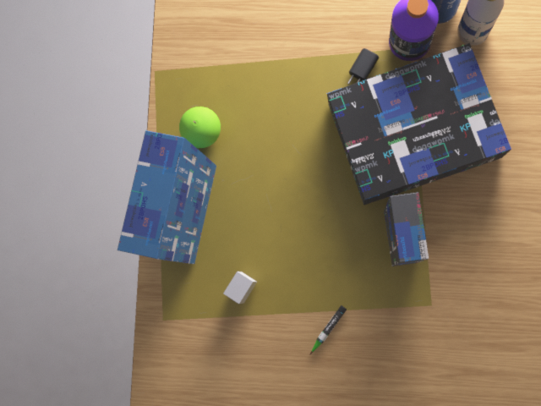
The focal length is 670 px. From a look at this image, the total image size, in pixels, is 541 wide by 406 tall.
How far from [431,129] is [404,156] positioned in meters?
0.057

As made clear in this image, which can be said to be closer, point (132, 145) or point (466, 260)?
point (466, 260)

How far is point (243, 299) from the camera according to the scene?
104.9 cm

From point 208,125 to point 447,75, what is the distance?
37.9 centimetres

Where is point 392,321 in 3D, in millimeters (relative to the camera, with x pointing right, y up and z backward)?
(192, -187, -1052)

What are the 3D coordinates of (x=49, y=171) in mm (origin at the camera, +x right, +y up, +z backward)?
(-671, 96, -2057)

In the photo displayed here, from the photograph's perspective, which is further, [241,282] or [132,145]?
[132,145]

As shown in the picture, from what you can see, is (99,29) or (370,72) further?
(99,29)

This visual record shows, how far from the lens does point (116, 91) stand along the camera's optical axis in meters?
2.061

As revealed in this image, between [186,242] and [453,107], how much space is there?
45.3 centimetres

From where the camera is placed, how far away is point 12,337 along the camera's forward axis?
79.03 inches

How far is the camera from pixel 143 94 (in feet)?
6.724

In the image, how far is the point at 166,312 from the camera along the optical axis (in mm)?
1099

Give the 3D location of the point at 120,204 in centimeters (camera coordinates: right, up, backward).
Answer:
(-44.8, -0.4, -201.6)

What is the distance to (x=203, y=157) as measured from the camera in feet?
3.360

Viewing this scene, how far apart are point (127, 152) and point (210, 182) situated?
1.002m

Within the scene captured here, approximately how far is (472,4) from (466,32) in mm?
81

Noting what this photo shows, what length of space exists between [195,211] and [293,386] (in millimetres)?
316

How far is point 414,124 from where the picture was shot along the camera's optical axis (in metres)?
1.015

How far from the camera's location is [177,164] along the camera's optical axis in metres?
0.905

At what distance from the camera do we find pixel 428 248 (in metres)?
1.059
